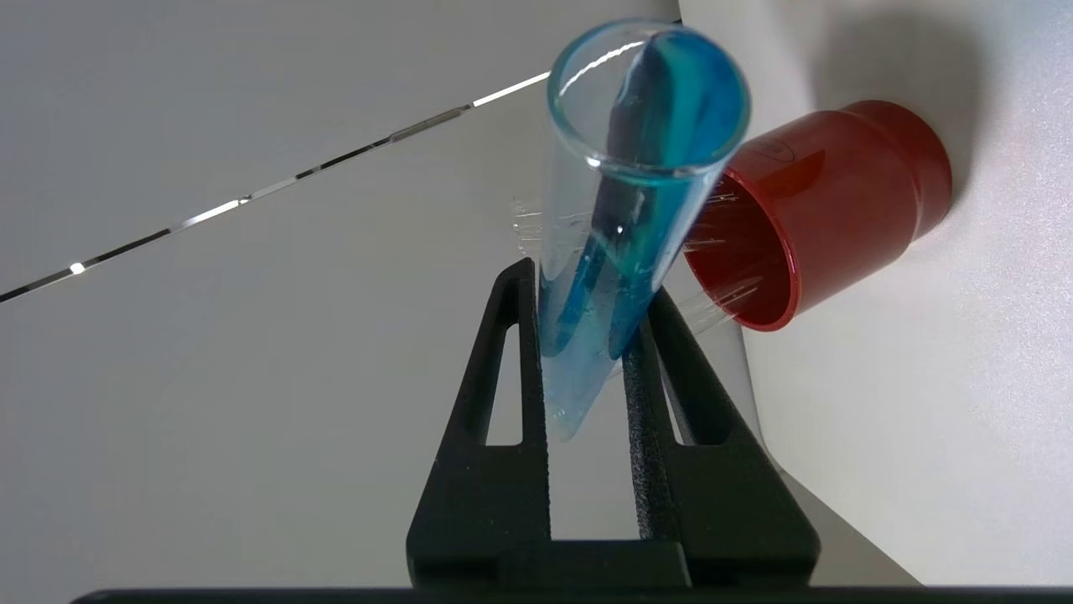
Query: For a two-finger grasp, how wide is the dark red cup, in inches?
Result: 3 inches
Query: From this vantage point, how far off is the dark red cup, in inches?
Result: 8 inches
